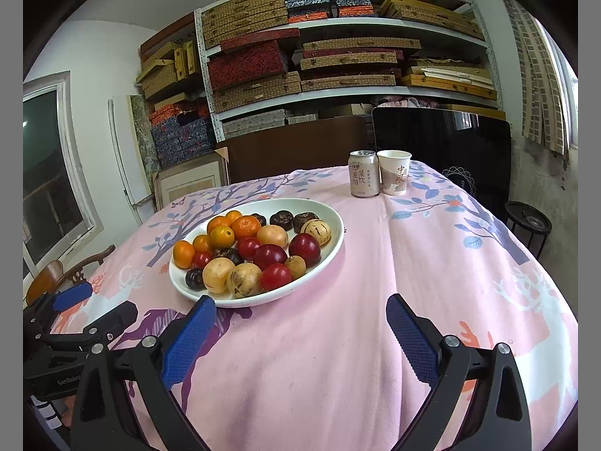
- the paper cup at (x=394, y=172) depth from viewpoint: 0.373 m.
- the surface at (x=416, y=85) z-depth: 0.807 m.
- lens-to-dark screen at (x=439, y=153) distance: 0.910 m.
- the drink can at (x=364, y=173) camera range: 0.393 m.
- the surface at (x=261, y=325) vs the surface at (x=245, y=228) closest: The surface at (x=261, y=325).
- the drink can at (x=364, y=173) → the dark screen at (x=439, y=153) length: 0.870 m.
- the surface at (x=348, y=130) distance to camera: 1.030 m.
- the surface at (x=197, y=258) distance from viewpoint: 0.265 m.
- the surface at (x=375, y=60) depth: 0.795 m.
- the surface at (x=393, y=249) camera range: 0.261 m.
